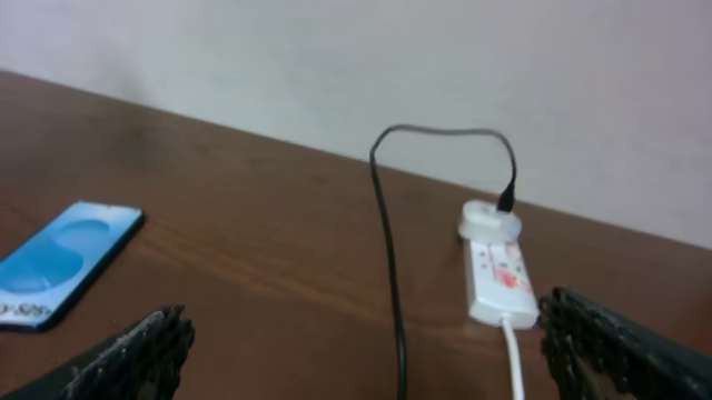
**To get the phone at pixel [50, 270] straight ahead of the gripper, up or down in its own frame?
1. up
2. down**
2. down

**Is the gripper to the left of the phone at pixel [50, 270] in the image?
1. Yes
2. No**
2. No

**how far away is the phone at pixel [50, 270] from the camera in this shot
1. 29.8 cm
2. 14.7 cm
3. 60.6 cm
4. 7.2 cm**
1. 29.8 cm

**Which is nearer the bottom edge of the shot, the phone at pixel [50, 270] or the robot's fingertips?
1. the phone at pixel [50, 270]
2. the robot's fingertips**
2. the robot's fingertips

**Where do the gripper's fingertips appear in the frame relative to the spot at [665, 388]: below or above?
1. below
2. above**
2. above

